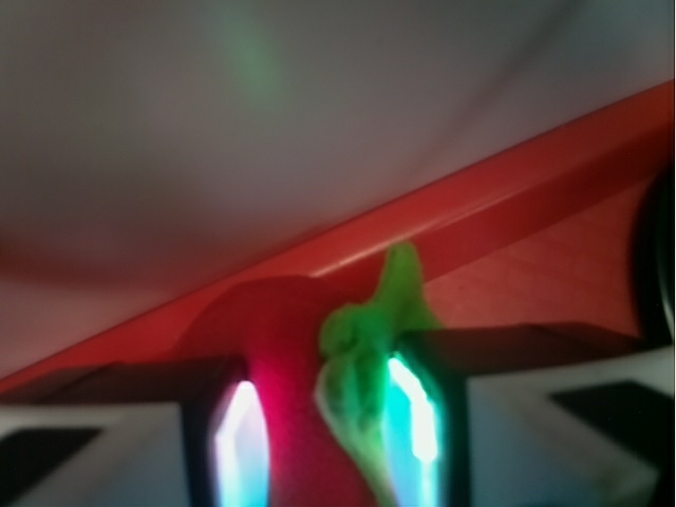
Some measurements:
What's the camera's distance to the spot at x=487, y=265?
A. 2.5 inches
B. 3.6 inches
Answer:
B. 3.6 inches
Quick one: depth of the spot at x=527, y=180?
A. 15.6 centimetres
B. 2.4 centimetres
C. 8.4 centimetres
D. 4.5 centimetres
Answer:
C. 8.4 centimetres
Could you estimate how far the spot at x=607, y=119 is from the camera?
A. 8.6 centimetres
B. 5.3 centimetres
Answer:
A. 8.6 centimetres
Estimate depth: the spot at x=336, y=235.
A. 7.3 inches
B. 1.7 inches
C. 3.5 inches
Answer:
C. 3.5 inches
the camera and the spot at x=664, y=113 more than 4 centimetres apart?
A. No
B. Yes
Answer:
B. Yes
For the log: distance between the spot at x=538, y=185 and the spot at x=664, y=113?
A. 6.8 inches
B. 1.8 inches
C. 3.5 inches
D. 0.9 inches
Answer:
B. 1.8 inches
